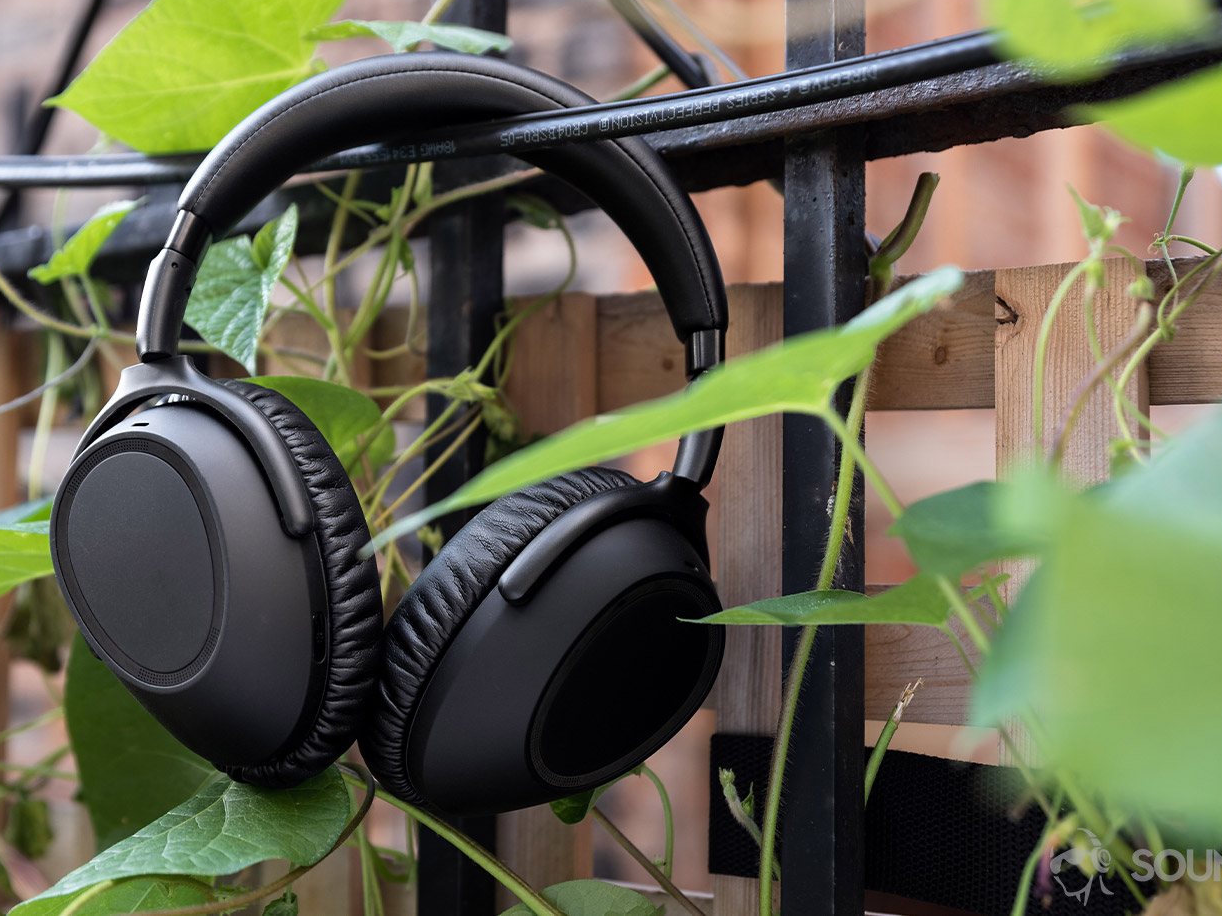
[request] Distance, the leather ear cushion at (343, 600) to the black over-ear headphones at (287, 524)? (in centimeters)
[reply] 2.3 cm
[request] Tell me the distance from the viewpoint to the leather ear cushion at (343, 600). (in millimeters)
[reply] 301 mm
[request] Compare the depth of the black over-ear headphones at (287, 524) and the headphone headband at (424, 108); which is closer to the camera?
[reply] the black over-ear headphones
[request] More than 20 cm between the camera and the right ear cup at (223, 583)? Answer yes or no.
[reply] yes
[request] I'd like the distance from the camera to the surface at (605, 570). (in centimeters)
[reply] 30.1 cm
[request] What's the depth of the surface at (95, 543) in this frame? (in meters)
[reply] 0.313 m
